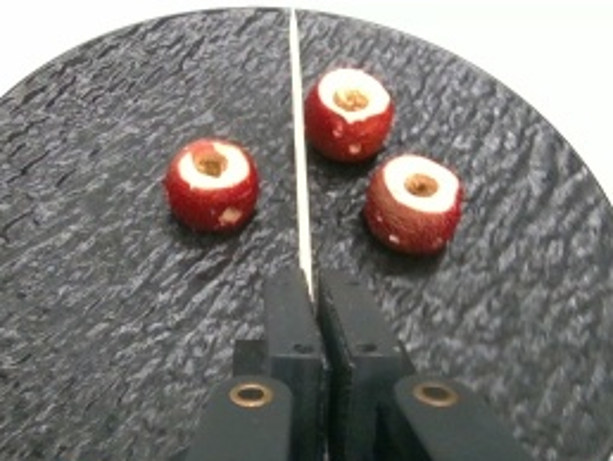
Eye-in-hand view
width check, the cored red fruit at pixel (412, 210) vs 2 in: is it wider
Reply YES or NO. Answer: NO
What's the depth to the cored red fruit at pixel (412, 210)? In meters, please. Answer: around 0.149 m
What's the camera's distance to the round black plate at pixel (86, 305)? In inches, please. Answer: around 5.6 in
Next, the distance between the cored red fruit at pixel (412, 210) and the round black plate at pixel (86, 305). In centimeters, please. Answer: around 9.6 cm
